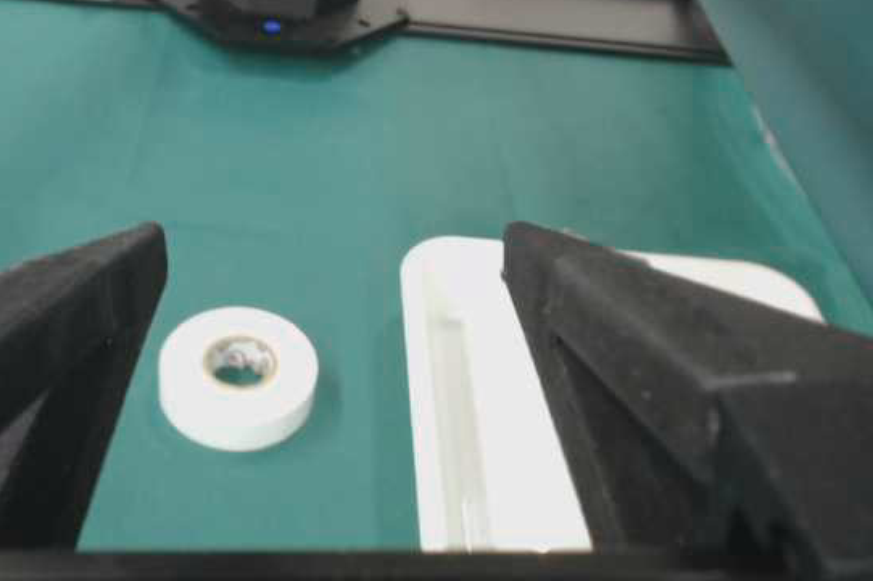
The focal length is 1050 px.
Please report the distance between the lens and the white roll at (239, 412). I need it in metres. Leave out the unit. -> 0.467
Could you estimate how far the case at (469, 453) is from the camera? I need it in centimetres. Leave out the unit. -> 48.4
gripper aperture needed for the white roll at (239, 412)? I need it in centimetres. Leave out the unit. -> 7.3
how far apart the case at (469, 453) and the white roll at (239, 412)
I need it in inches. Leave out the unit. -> 4.3
